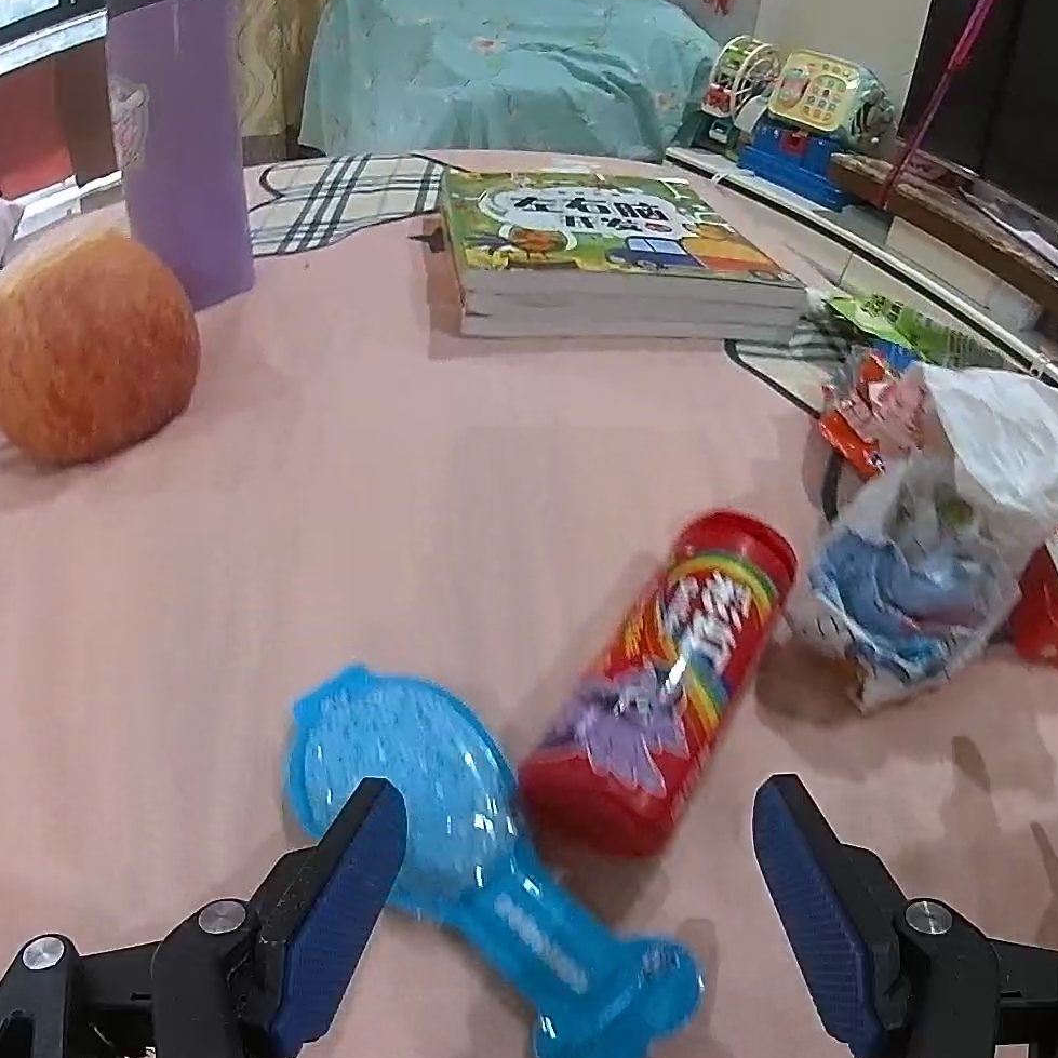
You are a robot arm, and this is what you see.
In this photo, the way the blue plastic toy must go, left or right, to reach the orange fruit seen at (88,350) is left.
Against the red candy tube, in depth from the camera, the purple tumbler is farther.
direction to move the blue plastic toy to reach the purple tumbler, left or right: left
